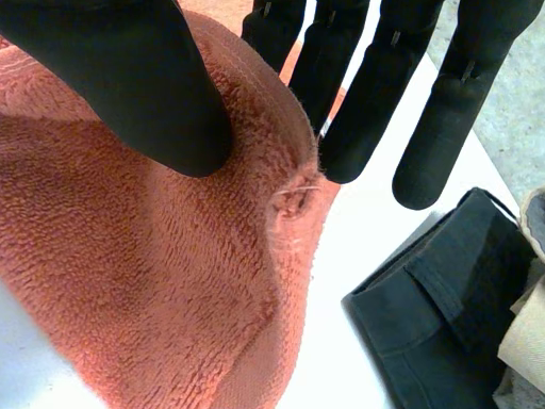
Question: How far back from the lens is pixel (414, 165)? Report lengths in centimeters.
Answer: 11.9 centimeters

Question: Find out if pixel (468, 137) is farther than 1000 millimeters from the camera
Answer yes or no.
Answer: no

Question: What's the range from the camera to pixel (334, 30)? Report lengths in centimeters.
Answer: 12.4 centimeters

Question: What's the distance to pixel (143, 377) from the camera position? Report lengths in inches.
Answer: 5.7 inches

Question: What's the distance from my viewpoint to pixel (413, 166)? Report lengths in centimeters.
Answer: 11.9 centimeters

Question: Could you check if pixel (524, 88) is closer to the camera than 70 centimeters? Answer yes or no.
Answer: yes

